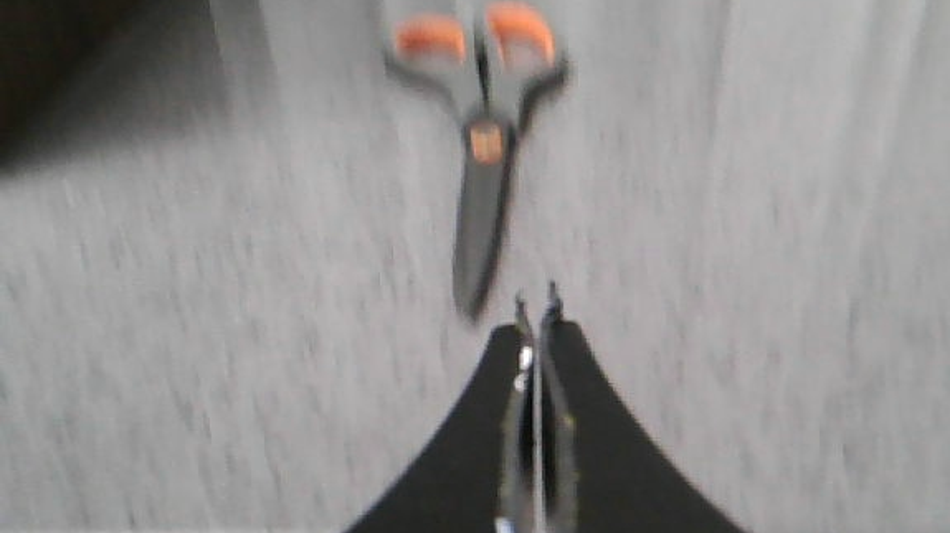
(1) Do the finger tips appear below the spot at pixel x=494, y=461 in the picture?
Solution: no
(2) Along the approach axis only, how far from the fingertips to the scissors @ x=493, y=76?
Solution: 8.7 inches
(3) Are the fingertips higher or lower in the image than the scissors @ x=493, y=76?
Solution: lower
